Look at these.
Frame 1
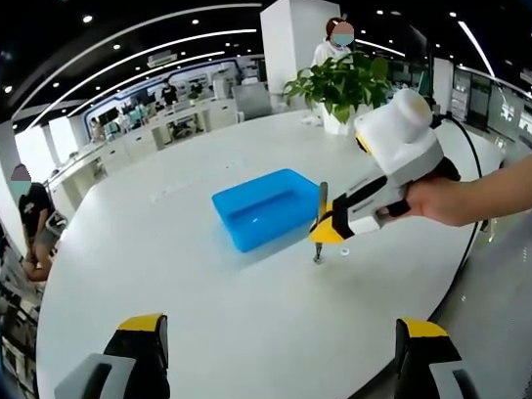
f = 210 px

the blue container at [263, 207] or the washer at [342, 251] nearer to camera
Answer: It's the washer.
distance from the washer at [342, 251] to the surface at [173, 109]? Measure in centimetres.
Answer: Approximately 435.5 centimetres.
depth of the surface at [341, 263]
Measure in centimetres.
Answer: Depth: 27.0 centimetres.
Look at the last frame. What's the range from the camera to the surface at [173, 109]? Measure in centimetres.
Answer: It's roughly 361.8 centimetres from the lens.
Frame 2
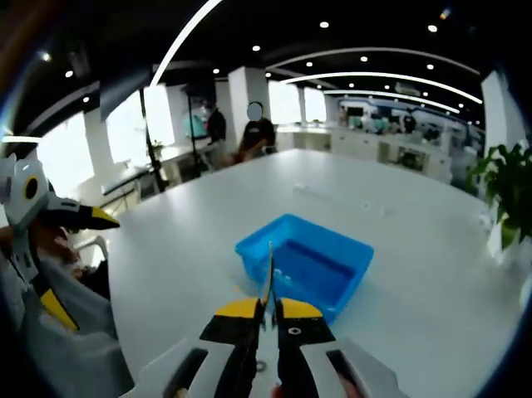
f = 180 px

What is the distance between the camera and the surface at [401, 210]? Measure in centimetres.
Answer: The camera is 38.4 centimetres from the surface at [401, 210].
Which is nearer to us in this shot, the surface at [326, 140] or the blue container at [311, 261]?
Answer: That would be the blue container at [311, 261].
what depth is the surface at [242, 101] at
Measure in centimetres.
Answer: I'd say 305.3 centimetres.
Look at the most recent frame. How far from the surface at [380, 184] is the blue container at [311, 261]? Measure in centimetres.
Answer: It's about 46.5 centimetres.
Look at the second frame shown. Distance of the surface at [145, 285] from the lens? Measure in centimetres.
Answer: I'd say 23.8 centimetres.
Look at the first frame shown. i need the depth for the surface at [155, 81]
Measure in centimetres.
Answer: 408.6 centimetres, roughly.
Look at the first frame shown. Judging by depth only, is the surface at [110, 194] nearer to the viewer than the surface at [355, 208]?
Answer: nope
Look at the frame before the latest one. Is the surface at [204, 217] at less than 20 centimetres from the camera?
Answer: nope
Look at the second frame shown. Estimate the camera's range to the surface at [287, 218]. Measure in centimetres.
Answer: About 31.4 centimetres from the camera.
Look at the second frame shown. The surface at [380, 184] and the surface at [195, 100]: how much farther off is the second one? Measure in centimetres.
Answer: Just about 97.3 centimetres.
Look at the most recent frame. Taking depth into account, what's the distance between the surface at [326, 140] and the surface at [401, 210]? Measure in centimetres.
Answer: About 328.6 centimetres apart.
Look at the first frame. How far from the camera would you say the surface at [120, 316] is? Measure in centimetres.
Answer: I'd say 23.1 centimetres.
